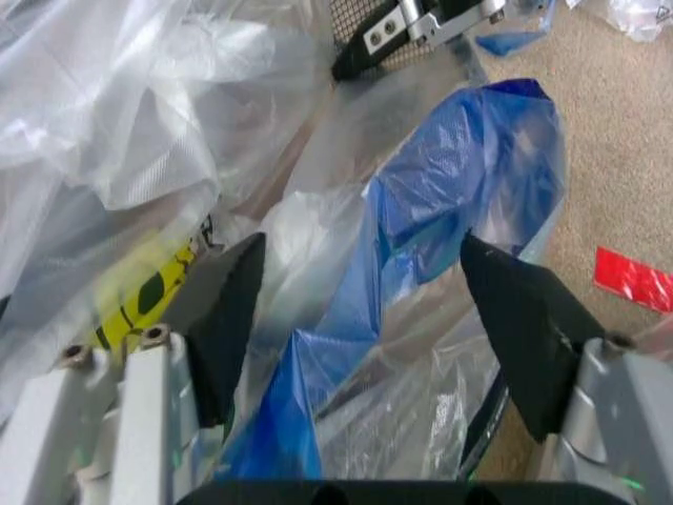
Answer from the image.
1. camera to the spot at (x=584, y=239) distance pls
Estimated at 48.9 cm.
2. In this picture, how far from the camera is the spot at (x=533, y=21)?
Maybe 55.5 cm.
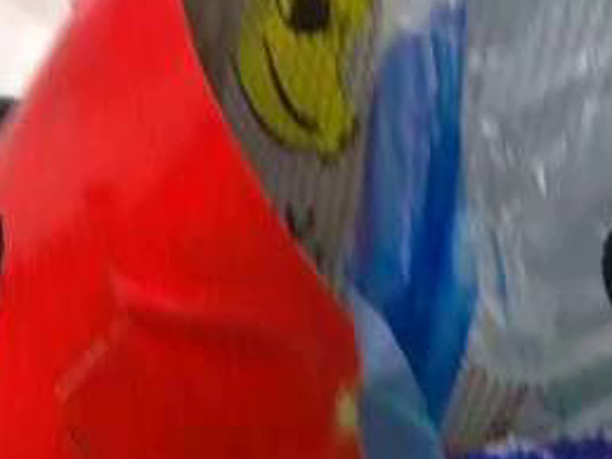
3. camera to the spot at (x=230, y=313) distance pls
Estimated at 19.5 cm.
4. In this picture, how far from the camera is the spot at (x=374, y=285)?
Maybe 14.3 cm.
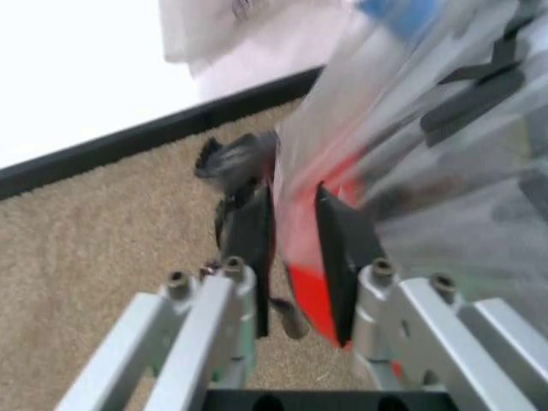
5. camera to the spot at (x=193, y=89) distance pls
Estimated at 42.8 cm.
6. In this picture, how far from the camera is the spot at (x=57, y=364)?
Maybe 38.2 cm.
